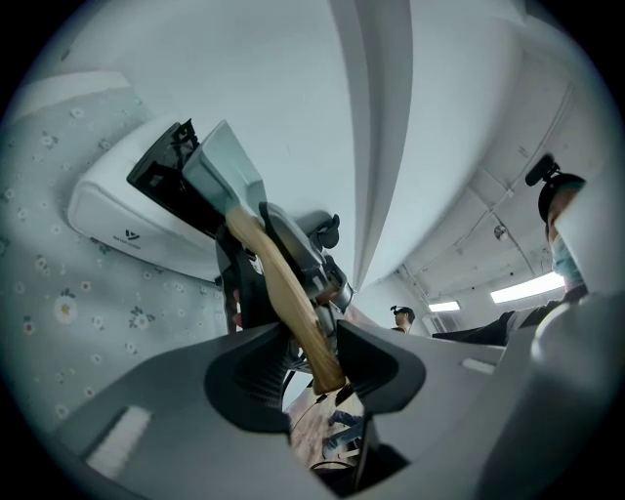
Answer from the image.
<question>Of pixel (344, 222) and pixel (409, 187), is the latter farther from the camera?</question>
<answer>No</answer>
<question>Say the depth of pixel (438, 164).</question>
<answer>Approx. 0.702 m</answer>
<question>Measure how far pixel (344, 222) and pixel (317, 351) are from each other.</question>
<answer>Approx. 1.078 m</answer>
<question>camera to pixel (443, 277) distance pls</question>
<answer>Approx. 2.611 m</answer>
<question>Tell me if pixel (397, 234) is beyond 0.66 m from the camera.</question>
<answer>Yes</answer>
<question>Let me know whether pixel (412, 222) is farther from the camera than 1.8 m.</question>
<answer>No</answer>
